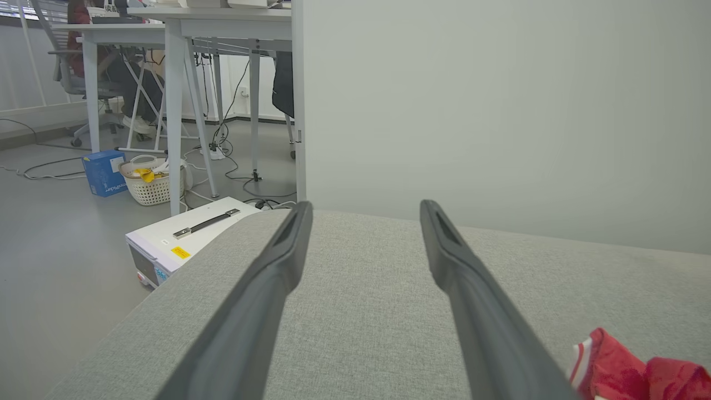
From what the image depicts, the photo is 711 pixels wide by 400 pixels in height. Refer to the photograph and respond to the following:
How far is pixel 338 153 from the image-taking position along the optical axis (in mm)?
685

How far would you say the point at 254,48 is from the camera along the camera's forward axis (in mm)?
1221

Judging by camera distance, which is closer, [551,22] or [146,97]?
[551,22]

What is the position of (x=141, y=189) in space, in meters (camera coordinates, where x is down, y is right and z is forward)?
(-0.005, -0.862, 1.076)

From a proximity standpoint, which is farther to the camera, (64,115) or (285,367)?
(64,115)

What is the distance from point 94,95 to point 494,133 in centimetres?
156.0

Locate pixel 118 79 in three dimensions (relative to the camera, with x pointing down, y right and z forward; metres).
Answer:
(-0.713, -1.509, 1.669)

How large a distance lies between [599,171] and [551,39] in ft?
0.967

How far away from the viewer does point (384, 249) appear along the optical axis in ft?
1.256

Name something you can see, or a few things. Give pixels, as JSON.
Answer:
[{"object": "garment", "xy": [627, 372]}]

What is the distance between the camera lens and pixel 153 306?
0.287 m

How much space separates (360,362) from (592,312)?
26.4 cm

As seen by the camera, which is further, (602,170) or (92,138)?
(92,138)

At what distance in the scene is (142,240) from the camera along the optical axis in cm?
66.4

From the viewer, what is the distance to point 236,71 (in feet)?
7.922

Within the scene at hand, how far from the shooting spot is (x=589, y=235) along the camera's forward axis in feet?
2.013

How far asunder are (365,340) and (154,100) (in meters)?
2.213

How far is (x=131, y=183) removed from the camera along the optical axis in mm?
1079
